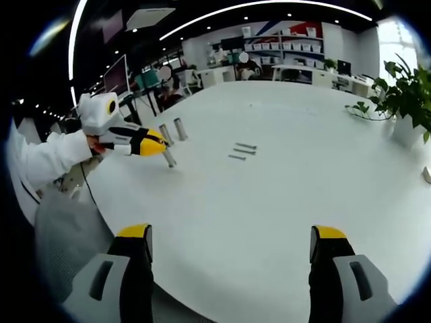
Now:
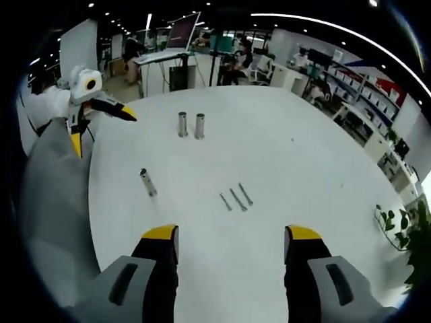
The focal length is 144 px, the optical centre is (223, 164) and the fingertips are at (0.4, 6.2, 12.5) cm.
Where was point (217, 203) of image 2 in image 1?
[231, 160]
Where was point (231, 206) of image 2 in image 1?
[243, 156]
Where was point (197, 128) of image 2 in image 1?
[179, 131]
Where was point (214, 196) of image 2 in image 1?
[225, 158]
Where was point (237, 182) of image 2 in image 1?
[234, 143]
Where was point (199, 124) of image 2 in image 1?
[179, 126]
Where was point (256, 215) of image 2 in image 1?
[264, 152]
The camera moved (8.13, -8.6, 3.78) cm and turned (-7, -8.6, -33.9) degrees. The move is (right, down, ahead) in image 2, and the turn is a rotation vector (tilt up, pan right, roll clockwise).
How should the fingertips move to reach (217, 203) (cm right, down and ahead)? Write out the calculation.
In image 1: (231, 160)
Lens distortion: small
With the camera's turn undone = (231, 160) rotated by (7, 8.6, 33.9) degrees = (258, 155)
Shift in y = 155 - 203 = -48 px
Pixels from centre = 155 - 164 = -9 px
Depth = (focal length · move down - pixels from centre · move ahead) / shift = (144 · (-8.6) - (-9) · 3.78) / (-48) = (-1238.4 - (-34.02)) / (-48) = -1204.38 / (-48) = 25.1 cm
Right of the camera = (x - centre x) · depth / focal length = (217 - 223) · 25.1 / 144 = -1.0 cm
Down from the camera = (y - centre y) · depth / focal length = (203 - 164) · 25.1 / 144 = 6.8 cm
Offset = (right, down, depth) - fingertips = (-1.0, 6.8, 25.1) - (0.4, 6.2, 12.5) = (-1.4, 0.6, 12.6) cm
Between the fingers? no
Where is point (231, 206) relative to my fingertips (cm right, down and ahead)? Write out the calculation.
In image 1: (243, 156)
Lens distortion: small
With the camera's turn undone = (243, 156) rotated by (7, 8.6, 33.9) degrees = (271, 158)
Shift in y = 158 - 206 = -48 px
Pixels from centre = 158 - 164 = -6 px
Depth = (focal length · move down - pixels from centre · move ahead) / shift = (144 · (-8.6) - (-6) · 3.78) / (-48) = (-1238.4 - (-22.68)) / (-48) = -1215.72 / (-48) = 25.3 cm
Right of the camera ≈ 1.6 cm
Down from the camera ≈ 7.6 cm
Offset = (right, down, depth) - fingertips = (1.6, 7.6, 25.3) - (0.4, 6.2, 12.5) = (1.2, 1.4, 12.8) cm
Between the fingers? no
